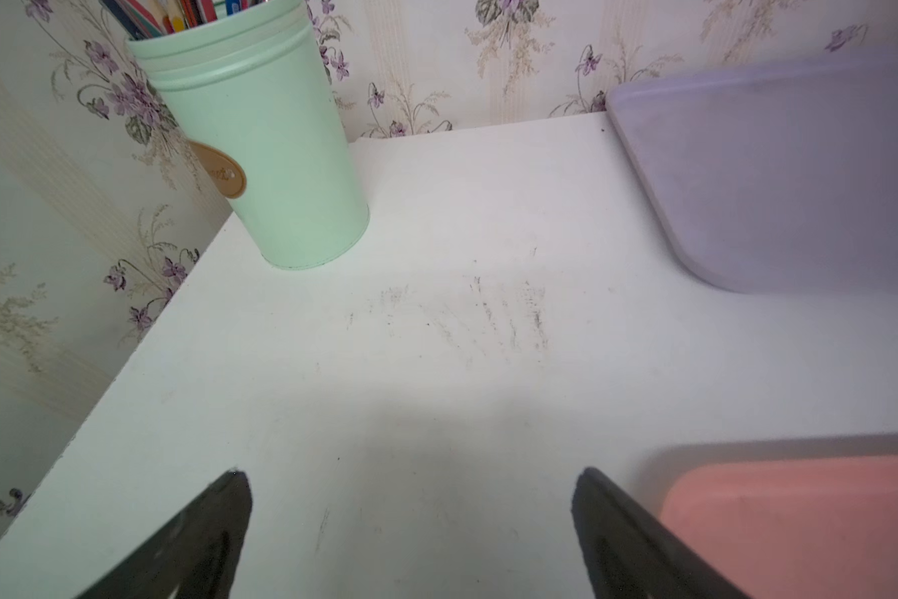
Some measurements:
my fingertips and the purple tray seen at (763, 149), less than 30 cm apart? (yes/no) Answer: no
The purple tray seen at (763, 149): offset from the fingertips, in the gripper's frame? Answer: 27.7 cm right, 6.4 cm up, 22.3 cm forward
